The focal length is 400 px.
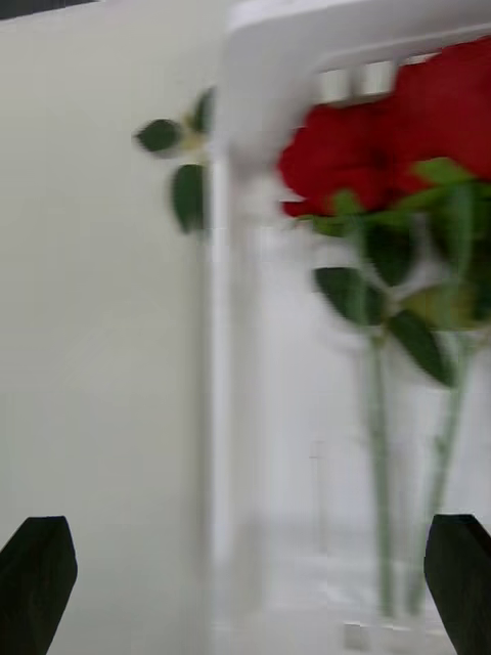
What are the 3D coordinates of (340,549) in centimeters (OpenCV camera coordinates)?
(6.5, 14.3, 25.9)

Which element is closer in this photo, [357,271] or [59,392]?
[357,271]

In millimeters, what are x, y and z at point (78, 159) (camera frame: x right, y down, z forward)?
(-145, -152, 356)

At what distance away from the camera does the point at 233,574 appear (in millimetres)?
247

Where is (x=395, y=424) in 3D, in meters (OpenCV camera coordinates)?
(0.101, 0.062, 0.261)

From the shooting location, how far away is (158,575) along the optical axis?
29.4 centimetres

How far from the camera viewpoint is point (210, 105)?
322 millimetres

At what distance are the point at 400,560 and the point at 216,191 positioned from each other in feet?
0.883

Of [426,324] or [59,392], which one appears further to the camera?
[59,392]

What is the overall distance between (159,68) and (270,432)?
1.057ft

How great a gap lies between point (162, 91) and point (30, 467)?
1.105 ft

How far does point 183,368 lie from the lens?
310 mm

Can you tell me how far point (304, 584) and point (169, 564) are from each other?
0.100 meters

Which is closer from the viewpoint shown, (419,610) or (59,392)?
(419,610)

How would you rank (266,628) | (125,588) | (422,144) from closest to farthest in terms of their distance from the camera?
1. (422,144)
2. (266,628)
3. (125,588)

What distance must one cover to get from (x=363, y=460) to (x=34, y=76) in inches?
17.53

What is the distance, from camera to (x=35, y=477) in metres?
0.326

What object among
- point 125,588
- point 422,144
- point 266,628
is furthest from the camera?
point 125,588

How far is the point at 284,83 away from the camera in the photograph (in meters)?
0.237

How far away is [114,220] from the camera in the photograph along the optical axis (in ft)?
1.116

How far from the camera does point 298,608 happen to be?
10.19 inches

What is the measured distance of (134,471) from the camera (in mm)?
308

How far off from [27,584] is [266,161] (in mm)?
289
